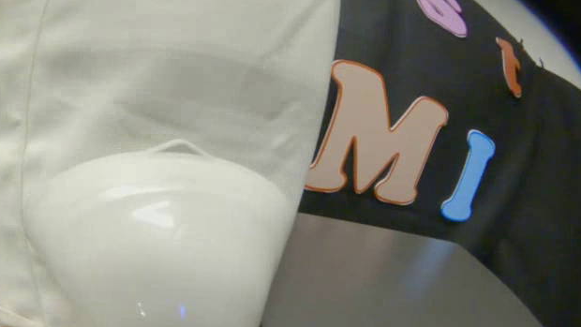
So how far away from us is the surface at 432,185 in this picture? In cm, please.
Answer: 72.8cm
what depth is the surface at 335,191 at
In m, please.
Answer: 0.630m
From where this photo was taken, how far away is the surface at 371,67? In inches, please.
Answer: 23.0in
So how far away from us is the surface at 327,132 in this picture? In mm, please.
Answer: 585mm
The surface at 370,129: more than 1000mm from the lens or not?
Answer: no
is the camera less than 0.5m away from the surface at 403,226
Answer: no
